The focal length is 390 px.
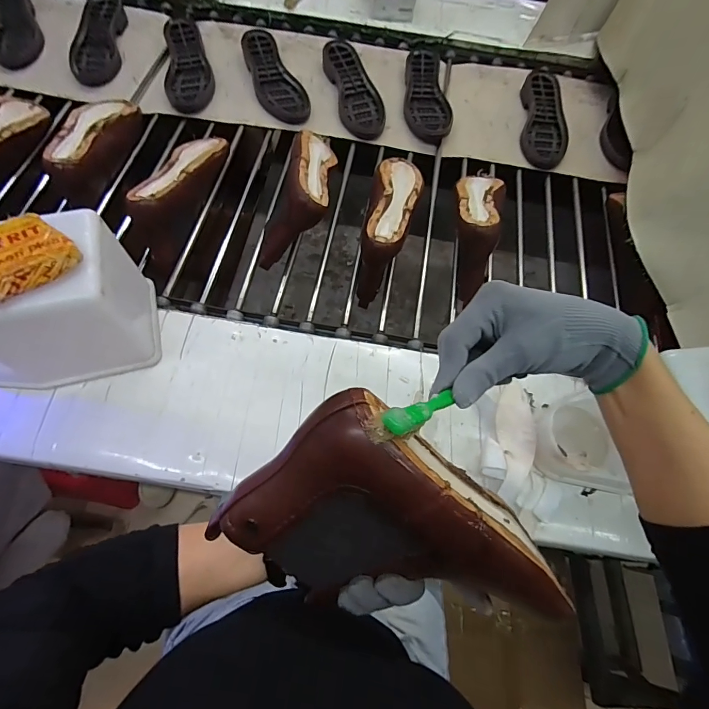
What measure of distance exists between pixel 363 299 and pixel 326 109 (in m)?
0.458

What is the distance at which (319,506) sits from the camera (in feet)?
0.808

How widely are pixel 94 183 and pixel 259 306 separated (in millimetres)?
348

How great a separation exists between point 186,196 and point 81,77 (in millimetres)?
491

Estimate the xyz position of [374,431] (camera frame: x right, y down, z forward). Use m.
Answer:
(0.011, 0.044, 0.225)

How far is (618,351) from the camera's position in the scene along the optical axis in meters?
0.252

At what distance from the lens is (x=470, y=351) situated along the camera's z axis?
11.00 inches

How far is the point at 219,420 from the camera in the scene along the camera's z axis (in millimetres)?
519

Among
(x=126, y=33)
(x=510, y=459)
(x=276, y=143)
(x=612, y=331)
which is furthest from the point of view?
(x=126, y=33)

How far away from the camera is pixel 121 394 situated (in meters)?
0.522

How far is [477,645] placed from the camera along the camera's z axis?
84.5 centimetres

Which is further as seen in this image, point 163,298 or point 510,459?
point 163,298

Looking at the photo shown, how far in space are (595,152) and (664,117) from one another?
17.3cm

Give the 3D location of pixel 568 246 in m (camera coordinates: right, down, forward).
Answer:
(0.402, -0.202, 0.740)

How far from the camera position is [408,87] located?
0.880 metres

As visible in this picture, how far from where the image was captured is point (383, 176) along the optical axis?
0.689 meters

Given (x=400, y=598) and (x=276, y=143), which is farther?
(x=276, y=143)

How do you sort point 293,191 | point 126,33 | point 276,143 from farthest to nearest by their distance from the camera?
1. point 126,33
2. point 276,143
3. point 293,191

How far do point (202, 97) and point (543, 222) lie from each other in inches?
29.57

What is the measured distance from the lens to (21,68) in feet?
2.825

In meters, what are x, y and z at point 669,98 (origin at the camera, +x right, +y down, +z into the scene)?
(0.548, -0.446, 0.685)

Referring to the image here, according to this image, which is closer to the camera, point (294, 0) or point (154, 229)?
point (154, 229)

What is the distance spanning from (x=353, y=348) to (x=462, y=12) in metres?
0.979
